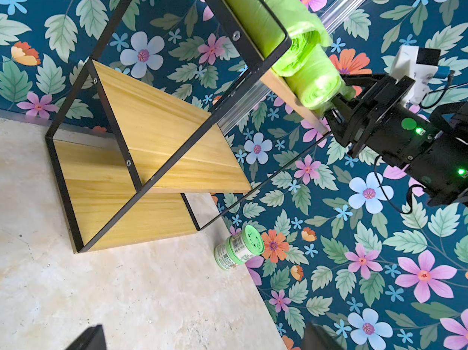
Is it true that the lime green roll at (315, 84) is anywhere but the left half of the image? Yes.
Which direction in the camera image, right or left, would you advise sending the gripper so it ends up nearer the lime green roll? Right.
